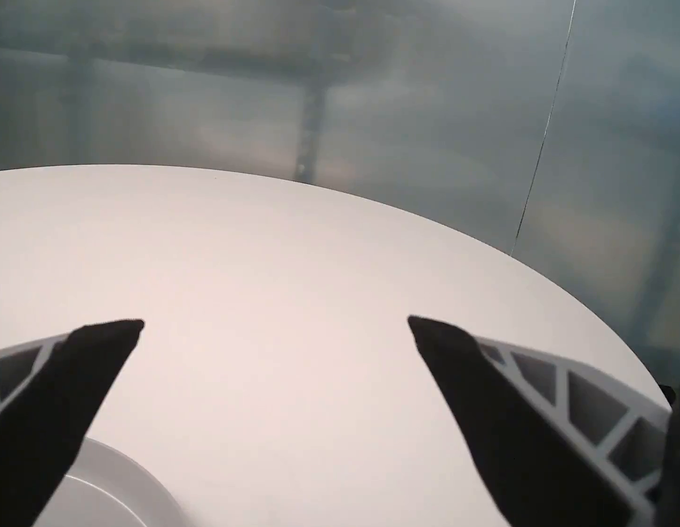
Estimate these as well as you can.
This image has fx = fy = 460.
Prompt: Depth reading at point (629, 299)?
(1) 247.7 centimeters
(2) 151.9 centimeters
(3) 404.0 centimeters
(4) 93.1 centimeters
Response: (4)

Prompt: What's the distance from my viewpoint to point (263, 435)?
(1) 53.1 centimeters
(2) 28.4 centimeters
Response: (2)

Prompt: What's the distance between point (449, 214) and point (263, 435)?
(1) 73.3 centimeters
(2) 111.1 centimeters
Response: (1)

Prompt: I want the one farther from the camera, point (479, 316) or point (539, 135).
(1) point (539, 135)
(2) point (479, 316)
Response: (1)

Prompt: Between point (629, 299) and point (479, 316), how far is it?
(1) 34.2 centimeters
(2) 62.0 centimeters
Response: (2)

